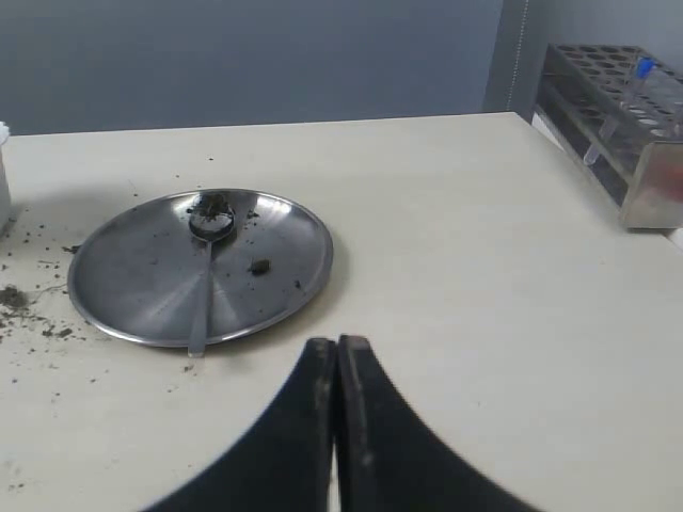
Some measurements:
Give me the direct distance from the small clod at (x=258, y=268) to the spoon at (x=205, y=270).
[A] 4.3 centimetres
[B] 7.9 centimetres

A

Determine the distance from the surface at (x=94, y=272) to the test-tube rack at (x=624, y=118).
[A] 104.0 centimetres
[B] 154.3 centimetres
[C] 47.2 centimetres
[D] 70.1 centimetres

C

The test-tube rack at (x=624, y=118) is less than 110 centimetres from camera, true?
[A] Yes
[B] No

A

Which is at a greater distance from the camera, the spoon at (x=205, y=270) or the surface at (x=32, y=352)?
[A] the surface at (x=32, y=352)
[B] the spoon at (x=205, y=270)

B

